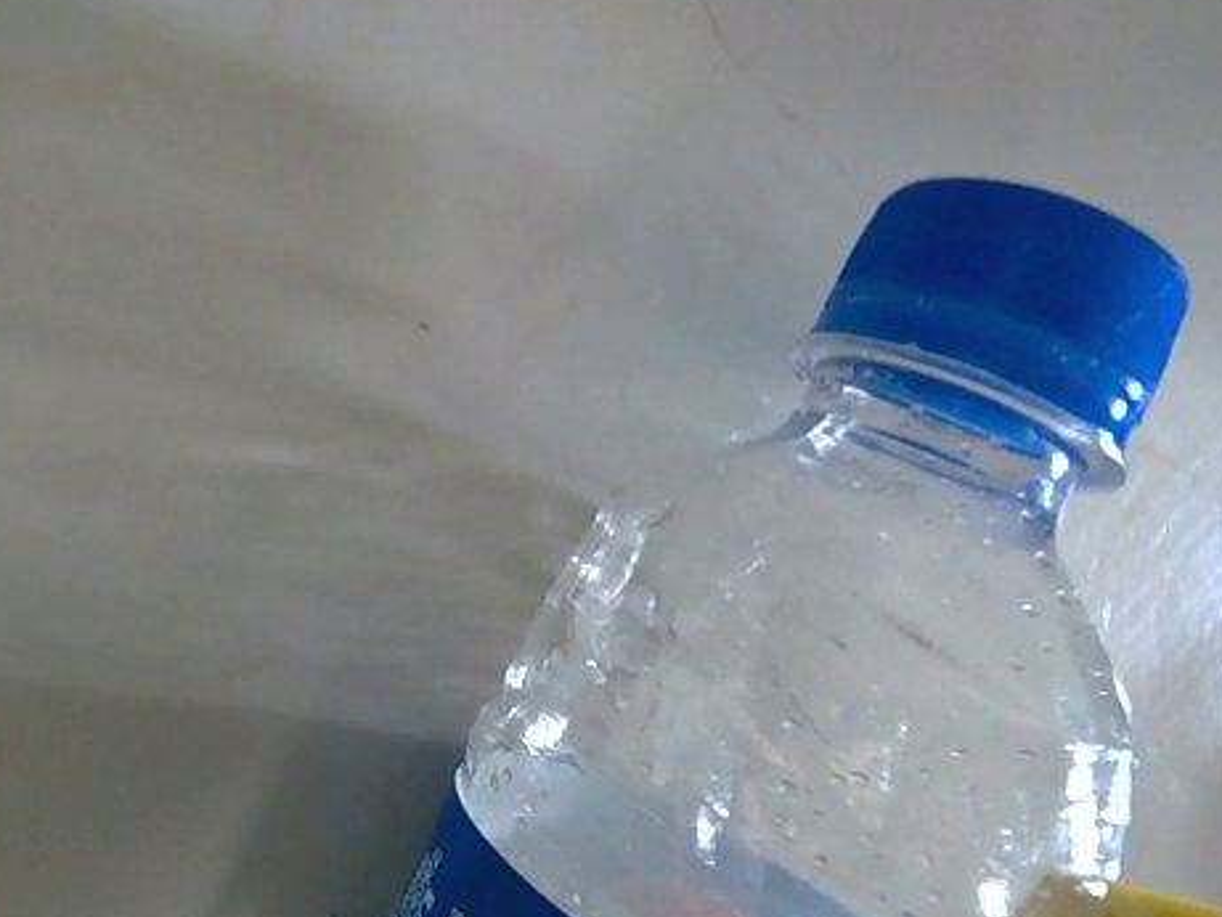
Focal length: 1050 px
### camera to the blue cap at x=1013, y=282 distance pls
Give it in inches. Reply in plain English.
The distance between the lens and the blue cap at x=1013, y=282 is 3.3 inches.

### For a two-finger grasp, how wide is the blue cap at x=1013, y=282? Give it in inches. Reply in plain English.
The real-world width of the blue cap at x=1013, y=282 is close to 0.6 inches.

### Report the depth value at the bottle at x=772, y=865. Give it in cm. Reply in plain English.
The bottle at x=772, y=865 sits 7.9 centimetres from the camera.

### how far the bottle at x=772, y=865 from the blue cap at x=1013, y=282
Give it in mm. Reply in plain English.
The distance of the bottle at x=772, y=865 from the blue cap at x=1013, y=282 is about 50 millimetres.

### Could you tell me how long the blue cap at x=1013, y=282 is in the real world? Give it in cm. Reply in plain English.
The real-world length of the blue cap at x=1013, y=282 comes to approximately 2.7 centimetres.

